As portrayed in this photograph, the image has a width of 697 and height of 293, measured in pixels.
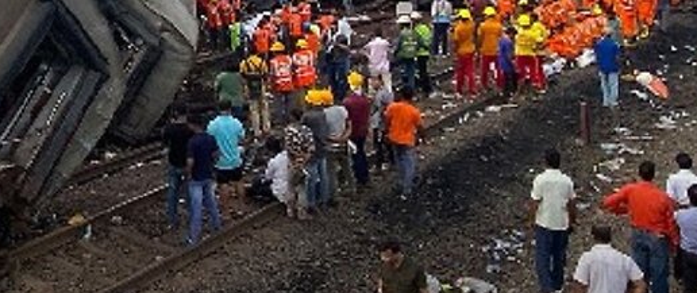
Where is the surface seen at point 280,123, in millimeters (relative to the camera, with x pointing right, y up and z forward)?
(-935, 314, 13897)

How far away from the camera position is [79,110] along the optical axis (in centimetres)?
952

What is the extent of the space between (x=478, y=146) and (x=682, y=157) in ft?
14.3

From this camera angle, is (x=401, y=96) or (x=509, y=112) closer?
(x=401, y=96)

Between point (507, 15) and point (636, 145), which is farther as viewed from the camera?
point (507, 15)

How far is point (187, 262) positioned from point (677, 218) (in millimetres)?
4064

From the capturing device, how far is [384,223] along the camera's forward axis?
10222 millimetres

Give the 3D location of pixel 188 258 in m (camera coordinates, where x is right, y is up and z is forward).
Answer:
(-1.43, -0.99, 9.11)

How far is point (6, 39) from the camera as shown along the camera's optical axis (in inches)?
340

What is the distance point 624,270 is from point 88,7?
5361 millimetres

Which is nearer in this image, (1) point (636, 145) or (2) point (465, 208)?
(2) point (465, 208)

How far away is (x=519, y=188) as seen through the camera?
37.5ft

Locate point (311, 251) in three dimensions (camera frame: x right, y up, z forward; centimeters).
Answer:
(-35, -95, 947)

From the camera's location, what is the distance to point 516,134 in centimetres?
1303

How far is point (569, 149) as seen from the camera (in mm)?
12843

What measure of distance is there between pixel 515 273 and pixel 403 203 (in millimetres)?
1736

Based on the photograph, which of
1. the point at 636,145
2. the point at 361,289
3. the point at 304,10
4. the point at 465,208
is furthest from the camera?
the point at 304,10

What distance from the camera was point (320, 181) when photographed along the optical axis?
10.4 meters

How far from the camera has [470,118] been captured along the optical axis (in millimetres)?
13766

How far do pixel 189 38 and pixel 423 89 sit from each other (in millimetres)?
5257

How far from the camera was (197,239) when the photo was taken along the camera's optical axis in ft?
31.1

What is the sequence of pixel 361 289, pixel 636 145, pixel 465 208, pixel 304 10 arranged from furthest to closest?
pixel 304 10 → pixel 636 145 → pixel 465 208 → pixel 361 289

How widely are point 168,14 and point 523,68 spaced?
6142 millimetres
